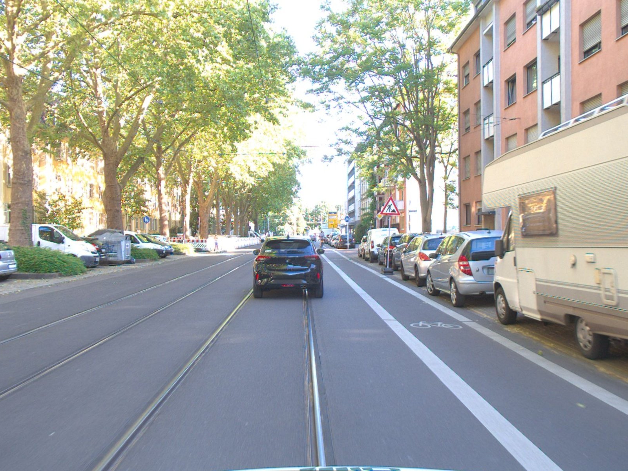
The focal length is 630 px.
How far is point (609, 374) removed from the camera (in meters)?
7.32

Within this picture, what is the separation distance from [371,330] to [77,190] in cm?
5812

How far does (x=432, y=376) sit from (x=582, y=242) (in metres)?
2.66

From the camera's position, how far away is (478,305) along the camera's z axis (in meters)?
13.8

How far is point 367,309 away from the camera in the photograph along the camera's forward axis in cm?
1303

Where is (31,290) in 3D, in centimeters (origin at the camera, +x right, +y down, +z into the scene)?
(-850, 156, 1909)

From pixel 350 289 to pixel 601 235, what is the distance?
403 inches

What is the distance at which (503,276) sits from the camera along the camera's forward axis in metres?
11.3

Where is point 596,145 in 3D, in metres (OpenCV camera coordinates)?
(3.30, -1.00, 7.37)

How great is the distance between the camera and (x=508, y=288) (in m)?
11.0

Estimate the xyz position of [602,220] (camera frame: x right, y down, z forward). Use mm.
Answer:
(3393, -169, 7437)

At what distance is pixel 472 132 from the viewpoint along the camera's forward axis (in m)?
39.6

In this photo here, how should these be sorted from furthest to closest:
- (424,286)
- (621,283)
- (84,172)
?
(84,172) > (424,286) > (621,283)

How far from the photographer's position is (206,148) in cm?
6054

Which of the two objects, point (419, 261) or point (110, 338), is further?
point (419, 261)

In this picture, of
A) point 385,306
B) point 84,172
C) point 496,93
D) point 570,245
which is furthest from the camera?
point 84,172

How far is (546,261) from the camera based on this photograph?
9.12 m

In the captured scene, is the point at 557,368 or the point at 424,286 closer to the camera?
the point at 557,368

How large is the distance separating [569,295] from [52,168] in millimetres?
55005

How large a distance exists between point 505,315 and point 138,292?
1006cm

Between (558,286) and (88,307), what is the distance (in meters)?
9.62

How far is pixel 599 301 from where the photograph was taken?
7.69m

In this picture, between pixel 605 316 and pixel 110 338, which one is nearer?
pixel 605 316
